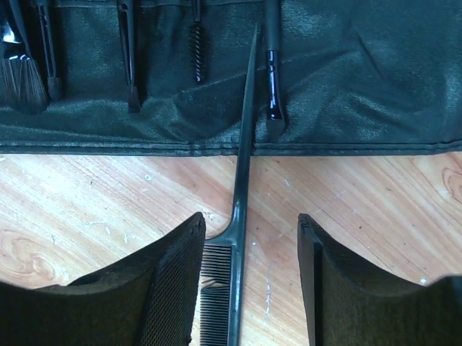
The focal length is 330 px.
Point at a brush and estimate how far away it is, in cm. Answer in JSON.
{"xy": [26, 98], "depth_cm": 15.0}
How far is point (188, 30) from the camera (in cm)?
14.8
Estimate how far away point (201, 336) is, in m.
0.204
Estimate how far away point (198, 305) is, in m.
0.198
